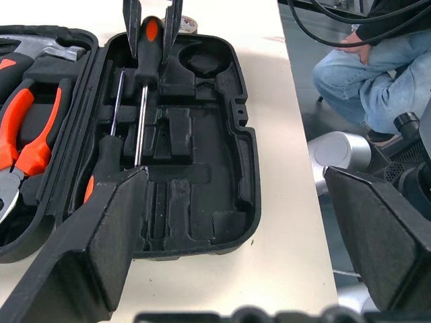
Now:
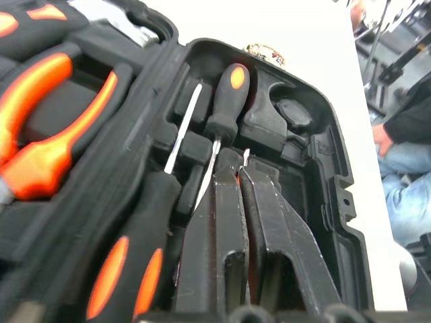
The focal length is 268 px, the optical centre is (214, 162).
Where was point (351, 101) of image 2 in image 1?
[266, 31]
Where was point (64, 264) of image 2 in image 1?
[63, 197]
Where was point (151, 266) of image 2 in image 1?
hidden
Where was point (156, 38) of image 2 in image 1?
[82, 49]
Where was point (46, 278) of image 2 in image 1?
[55, 205]
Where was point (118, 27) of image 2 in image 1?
[54, 53]
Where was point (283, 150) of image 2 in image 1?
[196, 93]
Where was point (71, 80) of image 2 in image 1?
[35, 102]
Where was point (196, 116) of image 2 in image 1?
[126, 94]
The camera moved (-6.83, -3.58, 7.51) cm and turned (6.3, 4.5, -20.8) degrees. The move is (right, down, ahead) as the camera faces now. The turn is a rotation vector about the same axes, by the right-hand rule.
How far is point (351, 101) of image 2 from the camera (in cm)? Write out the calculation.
Same point in image 1: (266, 31)
Lens distortion: small
Without the rotation = (266, 31) rotated by (-6.3, -4.5, 20.8) degrees = (279, 88)
Parallax in x = 279 - 351 = -72 px
Pixels from centre = 279 - 214 = 65 px
Depth = (focal length × move right - pixels from centre × move ahead) / parallax = (268 × (-6.83) - 65 × 7.51) / (-72) = (-1830.44 - 488.15) / (-72) = -2318.59 / (-72) = 32.2 cm
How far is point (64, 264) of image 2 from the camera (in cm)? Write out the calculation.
Same point in image 1: (63, 197)
Lens distortion: small
Without the rotation = (63, 197) rotated by (-6.3, -4.5, 20.8) degrees = (24, 166)
Parallax in y = 166 - 264 = -98 px
Pixels from centre = 166 - 162 = 4 px
Depth = (focal length × move down - pixels from centre × move ahead) / parallax = (268 × (-3.58) - 4 × 7.51) / (-98) = (-959.44 - 30.04) / (-98) = -989.48 / (-98) = 10.1 cm
